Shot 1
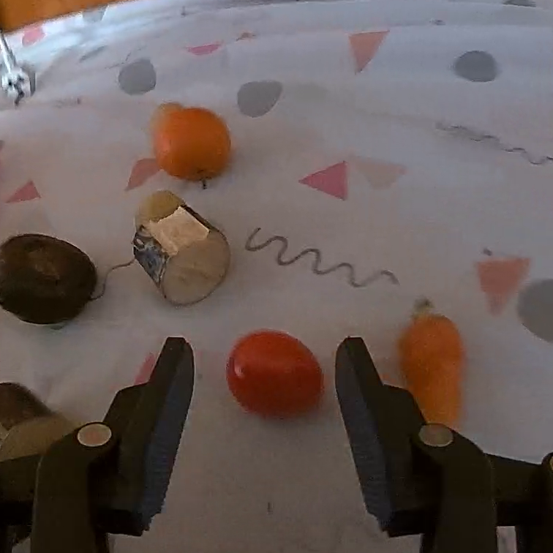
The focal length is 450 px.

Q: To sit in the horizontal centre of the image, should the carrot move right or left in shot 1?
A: left
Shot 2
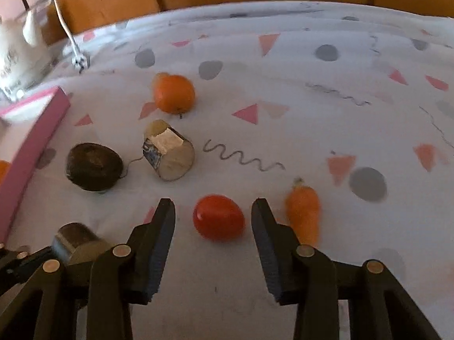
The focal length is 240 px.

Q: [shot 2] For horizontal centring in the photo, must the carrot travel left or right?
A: left
